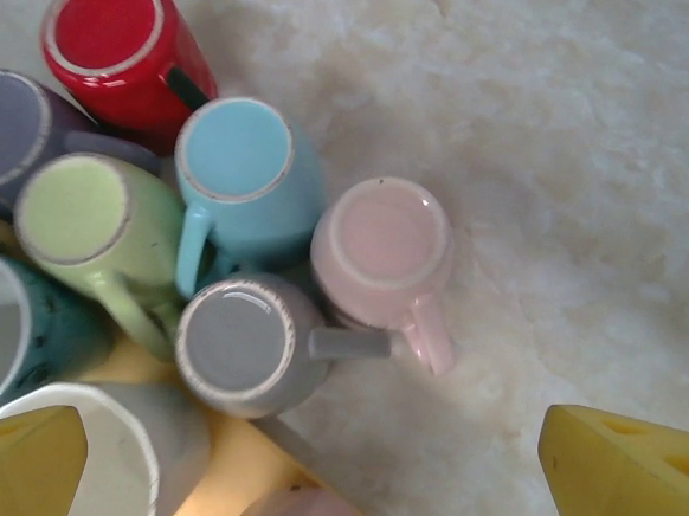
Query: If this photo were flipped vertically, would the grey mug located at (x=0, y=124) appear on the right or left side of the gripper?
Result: left
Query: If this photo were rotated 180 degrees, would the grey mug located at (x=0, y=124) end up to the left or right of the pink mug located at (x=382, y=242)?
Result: right
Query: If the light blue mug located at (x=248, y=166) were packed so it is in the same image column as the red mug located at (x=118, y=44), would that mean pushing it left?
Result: yes
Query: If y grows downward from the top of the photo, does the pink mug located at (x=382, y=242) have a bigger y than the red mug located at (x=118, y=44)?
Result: yes
